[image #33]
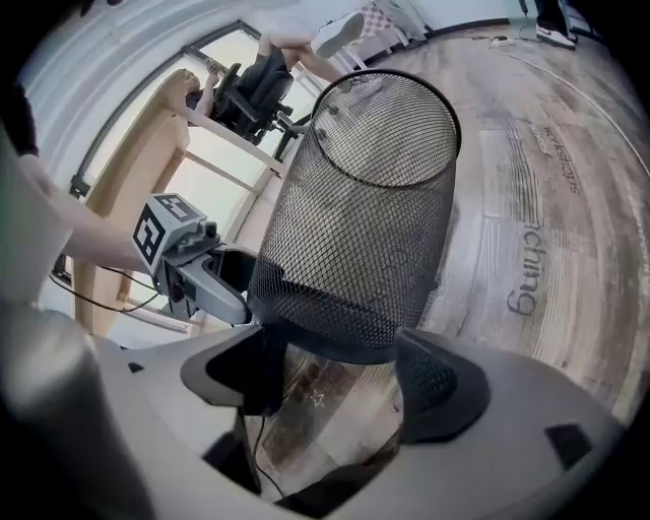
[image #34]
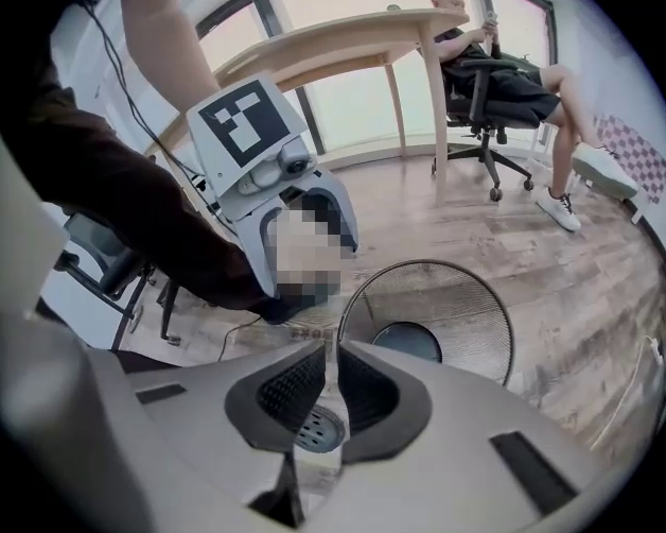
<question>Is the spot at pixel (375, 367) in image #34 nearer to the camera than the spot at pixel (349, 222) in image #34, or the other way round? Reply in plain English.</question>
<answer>The spot at pixel (375, 367) in image #34, by the look of it.</answer>
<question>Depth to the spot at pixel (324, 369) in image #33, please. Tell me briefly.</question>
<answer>I'd estimate 25.1 centimetres.</answer>
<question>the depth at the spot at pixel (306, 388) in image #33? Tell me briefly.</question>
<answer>That's 25.6 centimetres.</answer>
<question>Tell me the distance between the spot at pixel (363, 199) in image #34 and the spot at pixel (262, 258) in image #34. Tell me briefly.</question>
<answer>Somewhere around 81.4 centimetres.</answer>
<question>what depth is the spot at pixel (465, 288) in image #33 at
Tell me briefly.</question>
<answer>It's 16.0 centimetres away.</answer>
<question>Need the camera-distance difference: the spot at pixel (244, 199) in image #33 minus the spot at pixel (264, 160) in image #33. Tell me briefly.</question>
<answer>Close to 61.0 centimetres.</answer>
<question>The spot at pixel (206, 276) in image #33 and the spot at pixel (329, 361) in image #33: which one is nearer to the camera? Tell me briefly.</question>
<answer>The spot at pixel (206, 276) in image #33 is nearer.</answer>
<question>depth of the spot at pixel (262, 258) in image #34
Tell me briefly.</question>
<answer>Roughly 14.6 centimetres.</answer>
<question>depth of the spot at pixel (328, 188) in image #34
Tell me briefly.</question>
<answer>It's about 16.5 centimetres away.</answer>
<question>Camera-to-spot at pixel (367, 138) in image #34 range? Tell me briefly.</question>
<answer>Depth: 121.6 centimetres.</answer>
